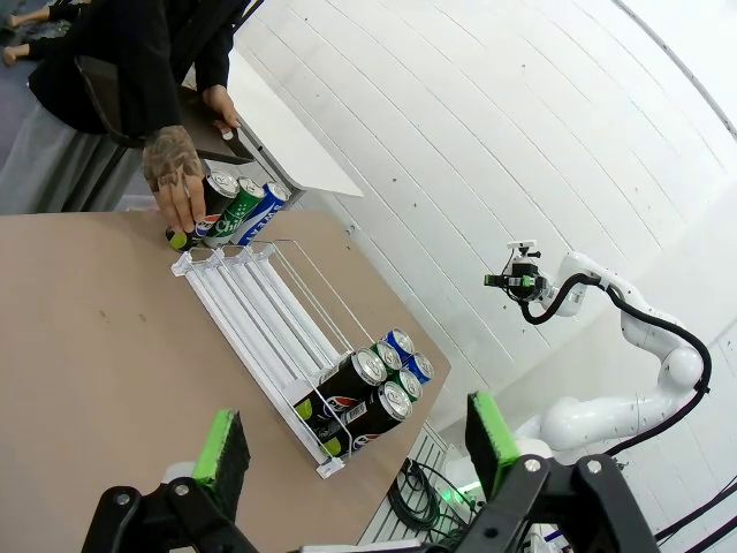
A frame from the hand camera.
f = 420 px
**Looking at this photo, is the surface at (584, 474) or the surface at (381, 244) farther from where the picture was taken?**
the surface at (381, 244)

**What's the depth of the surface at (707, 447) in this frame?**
5 feet

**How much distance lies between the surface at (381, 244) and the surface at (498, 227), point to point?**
2 feet

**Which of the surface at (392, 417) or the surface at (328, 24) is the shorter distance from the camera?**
the surface at (392, 417)

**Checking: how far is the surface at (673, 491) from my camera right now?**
6 feet

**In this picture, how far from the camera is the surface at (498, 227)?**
7 feet

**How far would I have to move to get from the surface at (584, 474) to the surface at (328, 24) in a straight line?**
9 feet

